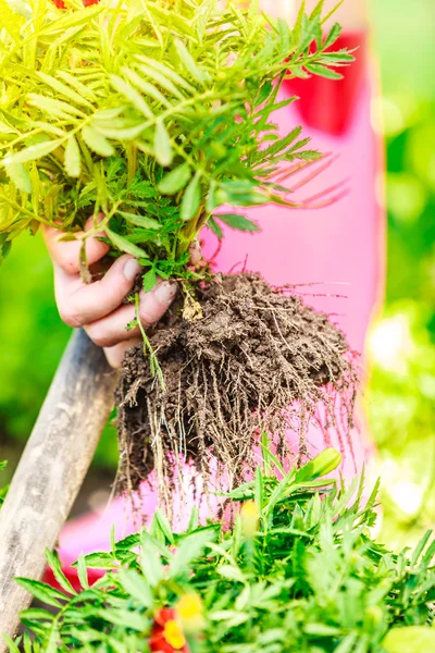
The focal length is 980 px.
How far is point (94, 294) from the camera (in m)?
0.735
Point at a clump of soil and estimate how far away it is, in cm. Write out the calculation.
Position in the image: (230, 382)
Endpoints: (121, 443), (332, 323)
Apparent size = √((332 - 121)² + (443 - 323)²) = 243 px
Real size ≈ 17.8 cm
Depth = focal length × real size / apparent size = 980 × 17.8 / 243 = 71.8 cm
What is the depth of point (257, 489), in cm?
64.0
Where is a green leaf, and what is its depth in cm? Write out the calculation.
Position in the image: (166, 72)
Endpoints: (138, 54), (195, 90)
Apparent size = √((195 - 138)² + (90 - 54)²) = 67 px
Real size ≈ 4.0 cm
Depth = focal length × real size / apparent size = 980 × 4.0 / 67 = 58.5 cm
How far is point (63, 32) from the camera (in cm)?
66.0
